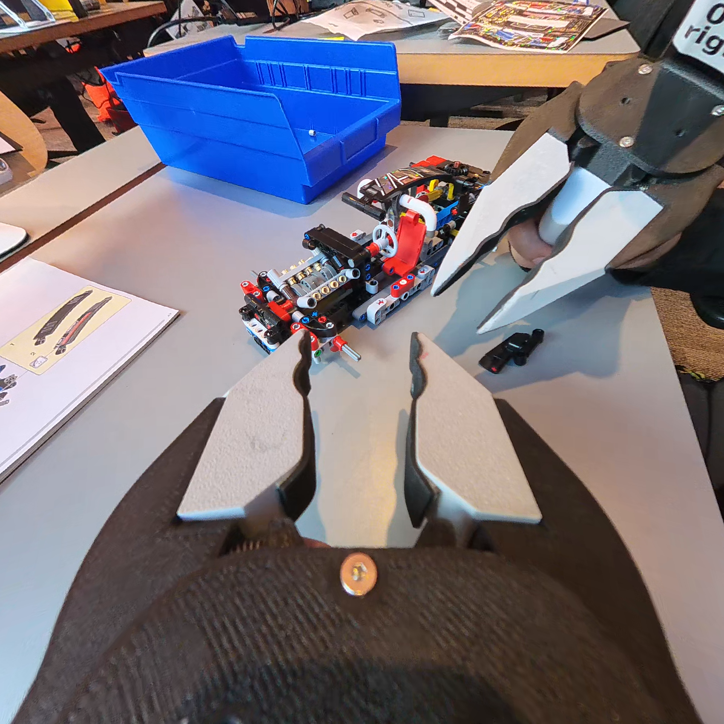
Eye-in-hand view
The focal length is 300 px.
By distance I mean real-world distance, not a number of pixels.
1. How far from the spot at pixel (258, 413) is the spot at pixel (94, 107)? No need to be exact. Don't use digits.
three hundred sixty-two centimetres
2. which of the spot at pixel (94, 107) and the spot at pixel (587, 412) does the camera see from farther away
the spot at pixel (94, 107)
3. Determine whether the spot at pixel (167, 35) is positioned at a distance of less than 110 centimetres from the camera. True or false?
false
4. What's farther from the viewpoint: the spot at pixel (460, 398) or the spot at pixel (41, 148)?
the spot at pixel (41, 148)
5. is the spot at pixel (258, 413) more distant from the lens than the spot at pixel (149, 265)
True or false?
false
